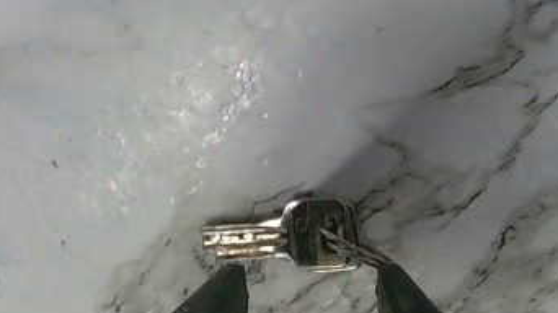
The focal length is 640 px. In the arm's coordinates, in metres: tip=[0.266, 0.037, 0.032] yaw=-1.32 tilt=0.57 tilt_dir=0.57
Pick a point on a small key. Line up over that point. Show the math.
Small key: at (294, 235)
Going straight down, the gripper lands at: (326, 252)
Error right in the picture ≈ -0.008 m
Error up in the picture ≈ 0.003 m
Picture right, in the arm's axes = (cos(yaw), sin(yaw)) = (cos(-1.32), sin(-1.32)) = (0.248, -0.969)
Picture up, in the arm's axes = (-sin(yaw), cos(yaw)) = (0.969, 0.248)
Move = error right × picture right + error up × picture up = -0.008 × (0.248, -0.969) + 0.003 × (0.969, 0.248) = (0.001, 0.008) m
New position = tip + move = (0.266, 0.037) + (0.001, 0.008) = (0.267, 0.045) m
Distance to move = √(0.001² + 0.008²) = 0.008 m
Lined up to begin with (within 0.02 m)? 0.008 < 0.02, so yes
